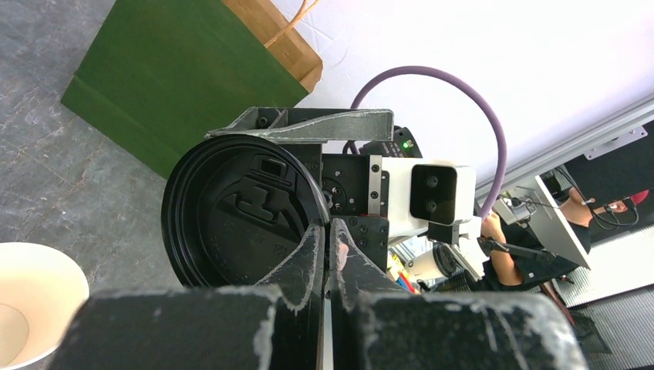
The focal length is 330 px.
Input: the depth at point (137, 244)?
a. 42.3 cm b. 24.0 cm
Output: a. 42.3 cm
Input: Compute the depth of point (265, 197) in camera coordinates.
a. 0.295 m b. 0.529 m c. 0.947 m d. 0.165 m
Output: d. 0.165 m
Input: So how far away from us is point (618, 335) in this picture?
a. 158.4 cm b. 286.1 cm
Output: b. 286.1 cm
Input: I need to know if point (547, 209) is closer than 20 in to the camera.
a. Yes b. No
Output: b. No
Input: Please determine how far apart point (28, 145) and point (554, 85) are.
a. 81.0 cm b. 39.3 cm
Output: a. 81.0 cm
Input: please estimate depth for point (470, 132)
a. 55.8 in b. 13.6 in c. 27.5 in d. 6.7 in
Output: c. 27.5 in
